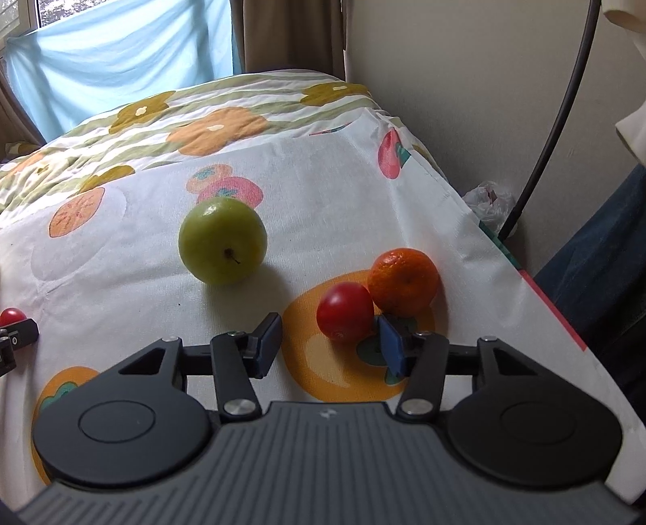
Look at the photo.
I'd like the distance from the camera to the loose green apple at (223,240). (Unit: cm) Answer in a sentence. The estimated depth of the loose green apple at (223,240) from the camera is 15.8 centimetres.
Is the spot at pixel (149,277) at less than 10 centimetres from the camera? No
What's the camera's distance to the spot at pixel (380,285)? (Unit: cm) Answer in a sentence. The range from the camera to the spot at pixel (380,285) is 15.7 centimetres.
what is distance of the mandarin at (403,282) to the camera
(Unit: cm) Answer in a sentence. The mandarin at (403,282) sits 15.3 centimetres from the camera.
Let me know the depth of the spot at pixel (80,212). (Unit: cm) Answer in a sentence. The distance between the camera and the spot at pixel (80,212) comes out to 24.3 centimetres.
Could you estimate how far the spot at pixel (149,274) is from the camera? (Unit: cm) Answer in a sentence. Measured from the camera, the spot at pixel (149,274) is 19.1 centimetres away.
